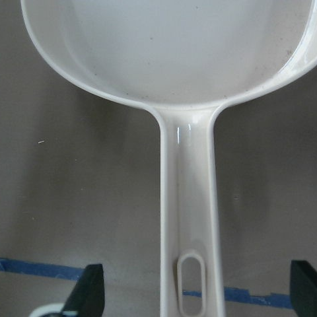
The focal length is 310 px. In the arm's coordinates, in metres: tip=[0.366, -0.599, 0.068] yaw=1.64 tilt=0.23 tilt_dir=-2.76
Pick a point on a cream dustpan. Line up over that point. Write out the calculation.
Cream dustpan: pixel (184, 66)
Where the gripper would land: (194, 269)
Offset right in the picture: about -0.004 m
Offset up in the picture: about 0.137 m
Picture right, in the arm's axes = (cos(yaw), sin(yaw)) = (cos(1.64), sin(1.64)) = (-0.069, 0.998)
Picture up, in the arm's axes = (-sin(yaw), cos(yaw)) = (-0.998, -0.069)
Move = offset right * picture right + offset up * picture up = -0.004 * (-0.069, 0.998) + 0.137 * (-0.998, -0.069) = (-0.136, -0.013) m
Goal = tip + move = (0.366, -0.599) + (-0.136, -0.013) = (0.230, -0.612) m
Length of the move = sqrt((-0.136)^2 + (-0.013)^2) = 0.137 m
Lined up before the move (within 0.02 m)? 0.137 >= 0.02, so no
